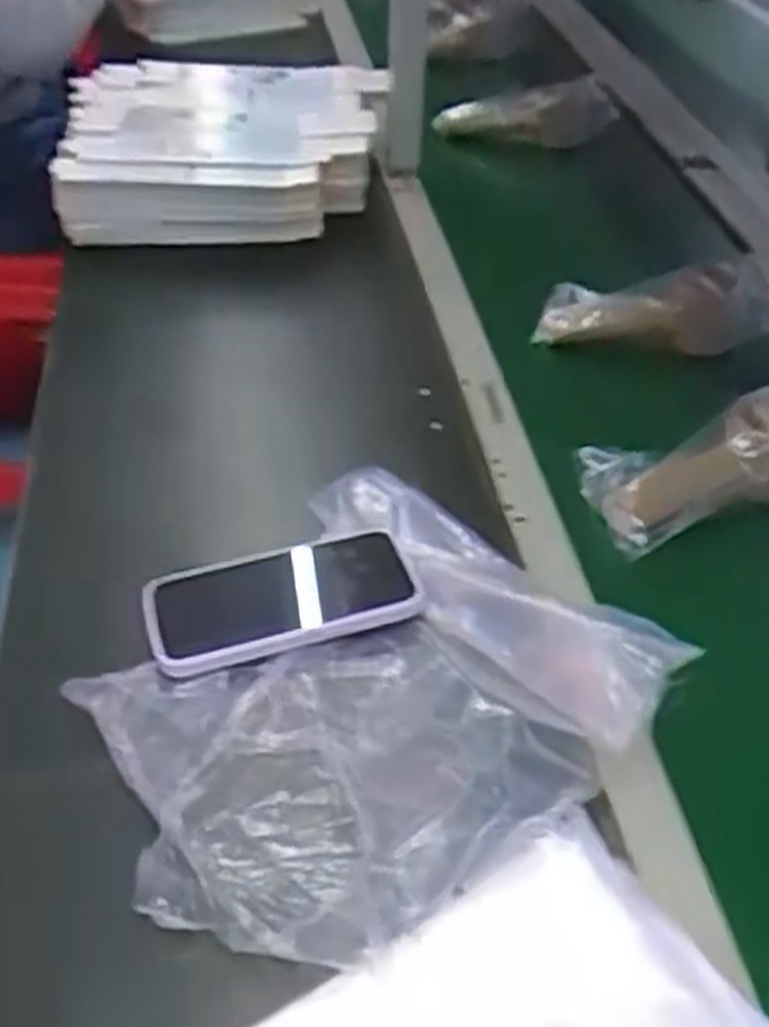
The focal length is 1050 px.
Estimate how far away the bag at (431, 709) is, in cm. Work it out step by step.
Edges: (167, 929), (600, 608)
Actual span ~ 27.7 cm
Span in pixels = sqrt((600 - 167)**2 + (929 - 608)**2) = 539 px
Distance = focal length * actual span / span in pixels = 1050 * 27.7 / 539 = 54.0 cm
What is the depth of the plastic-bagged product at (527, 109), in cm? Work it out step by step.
Edges: (437, 134), (607, 95)
Actual span ~ 19.7 cm
Span in pixels = sqrt((607 - 437)**2 + (134 - 95)**2) = 174 px
Distance = focal length * actual span / span in pixels = 1050 * 19.7 / 174 = 118.9 cm
